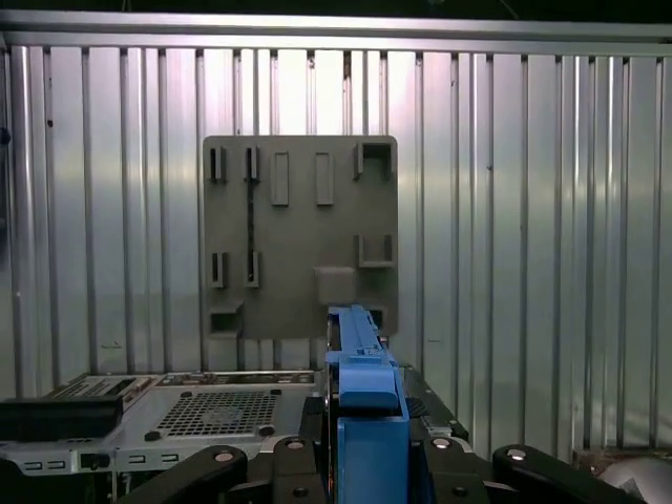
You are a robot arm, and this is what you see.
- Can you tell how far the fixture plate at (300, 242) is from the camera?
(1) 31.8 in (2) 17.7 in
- (2) 17.7 in
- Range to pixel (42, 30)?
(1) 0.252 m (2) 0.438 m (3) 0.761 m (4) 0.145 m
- (2) 0.438 m
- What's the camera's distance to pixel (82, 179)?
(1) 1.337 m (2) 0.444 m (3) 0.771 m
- (2) 0.444 m
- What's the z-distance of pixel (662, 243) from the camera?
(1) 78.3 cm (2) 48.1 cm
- (2) 48.1 cm
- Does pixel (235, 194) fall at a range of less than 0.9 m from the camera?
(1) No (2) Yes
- (2) Yes
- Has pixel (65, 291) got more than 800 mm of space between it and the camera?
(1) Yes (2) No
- (2) No
